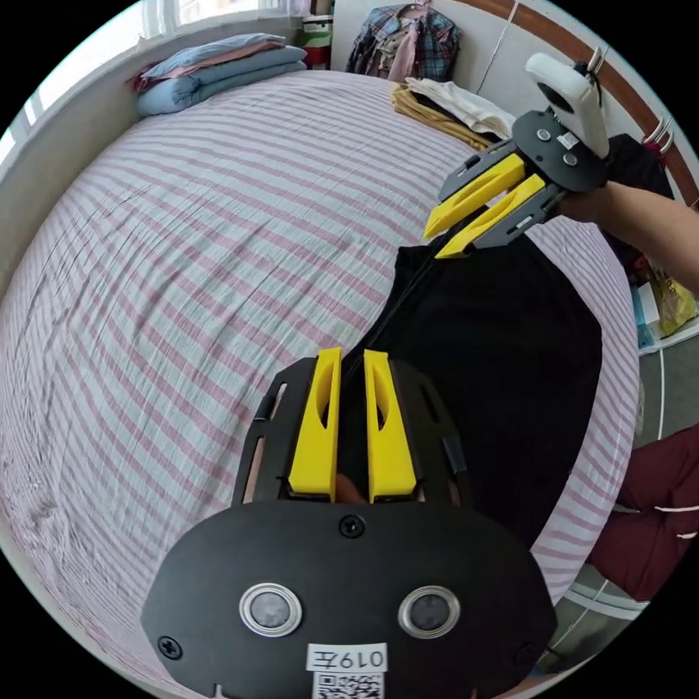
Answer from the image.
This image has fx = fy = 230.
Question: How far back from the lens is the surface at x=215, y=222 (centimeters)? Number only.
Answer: 25.8

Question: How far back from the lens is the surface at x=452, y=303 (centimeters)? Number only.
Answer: 25.9

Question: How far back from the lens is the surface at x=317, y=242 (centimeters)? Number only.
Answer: 26.7

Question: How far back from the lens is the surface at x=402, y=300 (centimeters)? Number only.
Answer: 25.3

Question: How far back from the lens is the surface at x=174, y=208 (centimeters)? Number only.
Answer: 25.4

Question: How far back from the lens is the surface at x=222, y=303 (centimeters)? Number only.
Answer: 23.6

